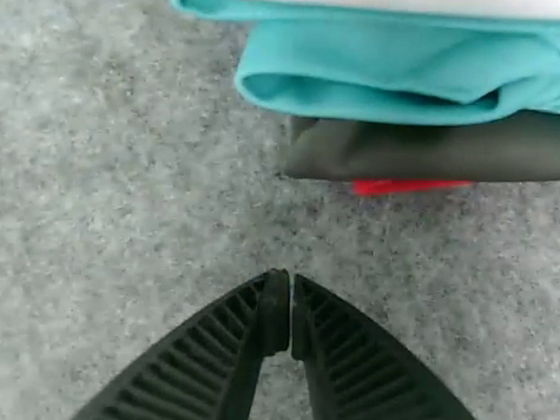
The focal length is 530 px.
Q1. Which has the lower depth value, the point at (198, 413) or the point at (250, 283)?
A1. the point at (198, 413)

Q2. The point at (307, 125) — depth?
A2. 11.4 cm

Q3. Please verify whether the lens is less than 6 cm from the point at (280, 308).
A3. no

Q4. How far does the point at (413, 228) lie from the point of view of this shot?
A4. 13.8 cm

Q5. How far are the point at (450, 273) and the point at (198, 413) from each other?
A5. 7.7 cm

Q6. distance camera the point at (146, 317)
A6. 13.8 cm

Q7. What is the true 3D distance from the point at (250, 283) to the point at (146, 317)?
A7. 3.2 cm

Q8. Depth to the point at (450, 273), please.
A8. 13.7 cm

